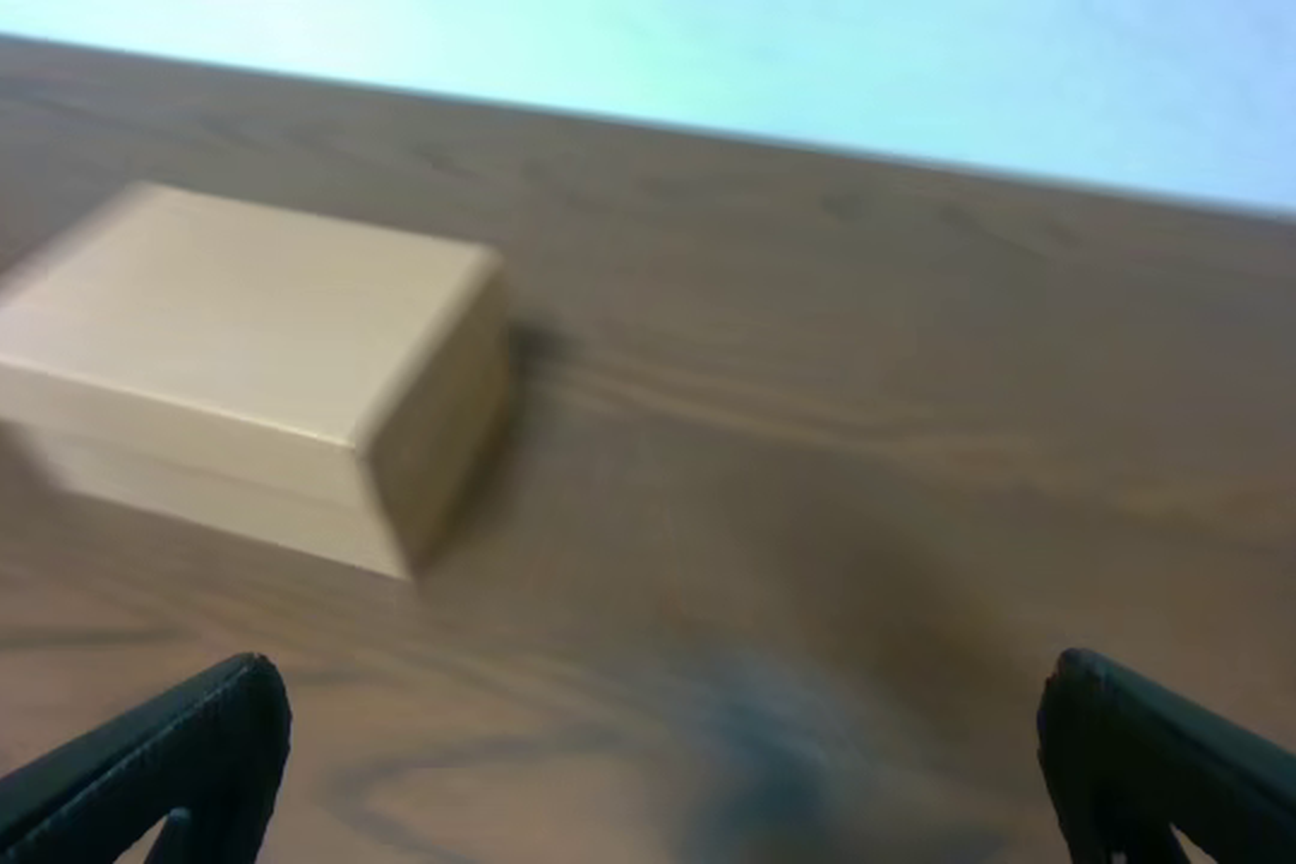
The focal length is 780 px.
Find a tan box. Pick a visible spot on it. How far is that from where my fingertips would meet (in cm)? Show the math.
Where the fingertips would meet: pixel (653, 714), depth ≈ 9.5 cm
Tan box: pixel (234, 358), depth ≈ 31.7 cm
Ahead = object depth - fingertip depth = 31.7 - 9.5 = 22.2 cm
Right of the fingertips ≈ -17.2 cm
Down from the fingertips ≈ -6.3 cm
Distance = √(ahead² + right² + down²) = √(22.2² + (-17.2)² + (-6.3)²) = 28.8 cm
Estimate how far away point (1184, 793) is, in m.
0.067
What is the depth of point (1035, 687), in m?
0.343
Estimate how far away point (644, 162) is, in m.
0.641
